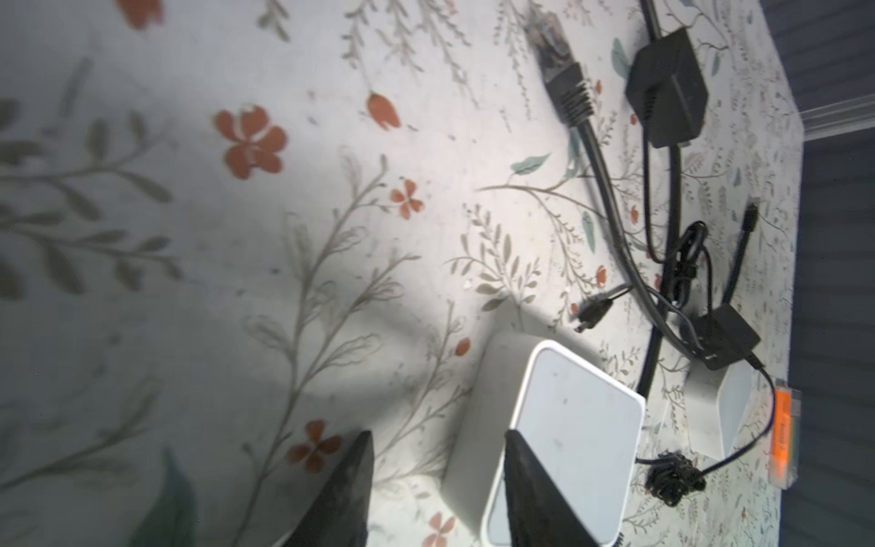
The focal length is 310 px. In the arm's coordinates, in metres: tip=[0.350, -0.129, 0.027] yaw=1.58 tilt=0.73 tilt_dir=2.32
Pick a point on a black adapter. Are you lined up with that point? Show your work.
Black adapter: pixel (666, 92)
Spot straight below the gripper: (410, 430)
Error right in the image: about 0.151 m
Error up in the image: about 0.146 m
Image right, in the arm's axes = (cos(yaw), sin(yaw)) = (cos(1.58), sin(1.58)) = (-0.009, 1.000)
Image up, in the arm's axes = (-sin(yaw), cos(yaw)) = (-1.000, -0.009)
Move = error right * image right + error up * image up = 0.151 * (-0.009, 1.000) + 0.146 * (-1.000, -0.009) = (-0.147, 0.150) m
Target = tip + move = (0.350, -0.129) + (-0.147, 0.150) = (0.203, 0.021) m
Distance to move = sqrt((-0.147)^2 + 0.150^2) = 0.210 m
Lined up (within 0.02 m)? 0.210 >= 0.02, so no
